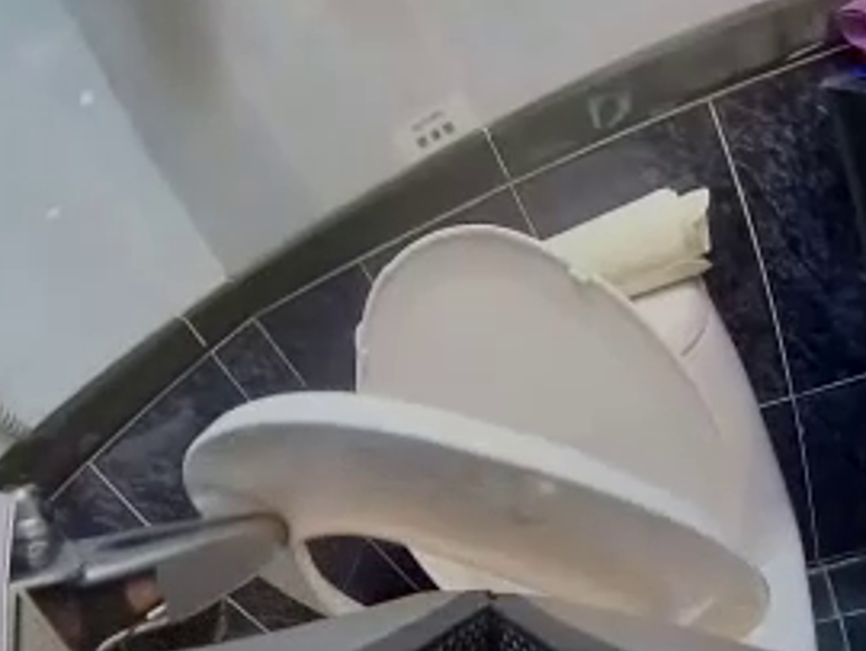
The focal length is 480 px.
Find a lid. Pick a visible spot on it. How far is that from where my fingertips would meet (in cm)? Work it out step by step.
Where the fingertips would meet: pixel (463, 578), depth ≈ 10.7 cm
Lid: pixel (479, 325), depth ≈ 41.0 cm
Forward = object depth - fingertip depth = 41.0 - 10.7 = 30.3 cm
Right of the fingertips ≈ -0.5 cm
Down from the fingertips ≈ -7.5 cm
Straight-line distance = √(forward² + right² + down²) = √(30.3² + (-0.5)² + (-7.5)²) = 31.2 cm
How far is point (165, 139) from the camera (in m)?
0.580
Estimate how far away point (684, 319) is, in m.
0.426
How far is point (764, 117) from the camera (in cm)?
43.1
